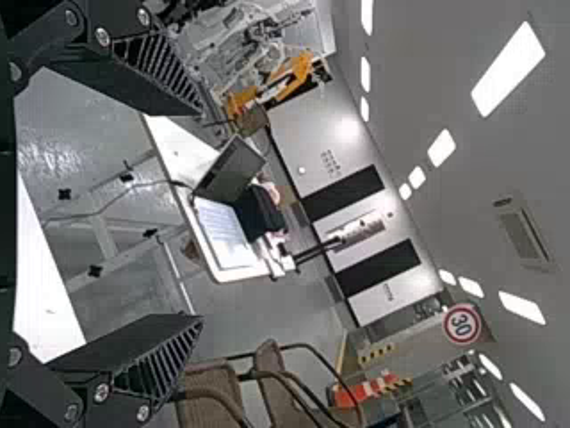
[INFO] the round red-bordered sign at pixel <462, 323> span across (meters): 0.47
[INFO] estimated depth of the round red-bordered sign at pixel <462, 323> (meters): 4.70
